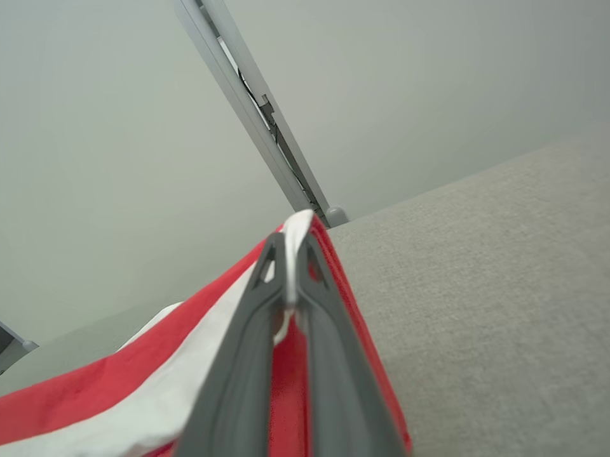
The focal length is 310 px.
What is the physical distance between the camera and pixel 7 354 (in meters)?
1.656

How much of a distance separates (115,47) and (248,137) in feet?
0.904

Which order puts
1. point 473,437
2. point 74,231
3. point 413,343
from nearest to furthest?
point 473,437 < point 413,343 < point 74,231

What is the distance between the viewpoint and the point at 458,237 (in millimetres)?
243

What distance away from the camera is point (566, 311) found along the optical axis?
0.160 m

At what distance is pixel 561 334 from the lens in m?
0.152

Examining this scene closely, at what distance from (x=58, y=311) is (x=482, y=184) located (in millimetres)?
1064

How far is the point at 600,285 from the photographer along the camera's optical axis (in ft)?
0.532

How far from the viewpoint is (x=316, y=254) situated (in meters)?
0.093

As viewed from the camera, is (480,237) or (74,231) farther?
(74,231)

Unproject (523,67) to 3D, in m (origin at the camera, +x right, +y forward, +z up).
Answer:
(0.355, 0.501, 0.263)

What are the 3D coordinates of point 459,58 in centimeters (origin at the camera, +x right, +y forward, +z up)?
(25.1, 50.2, 27.7)

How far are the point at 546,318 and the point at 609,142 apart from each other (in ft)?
0.675

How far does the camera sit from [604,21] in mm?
459

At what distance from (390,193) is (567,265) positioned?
45.9cm

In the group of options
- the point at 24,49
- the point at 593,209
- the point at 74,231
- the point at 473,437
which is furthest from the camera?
the point at 74,231

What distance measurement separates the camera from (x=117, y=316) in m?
0.451

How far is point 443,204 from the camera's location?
11.60 inches

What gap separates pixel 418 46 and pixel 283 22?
0.223m

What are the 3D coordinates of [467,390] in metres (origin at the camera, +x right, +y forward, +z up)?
(0.079, 0.151, -0.079)

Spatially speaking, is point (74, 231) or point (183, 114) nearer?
point (183, 114)

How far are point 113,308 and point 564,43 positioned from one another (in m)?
1.115
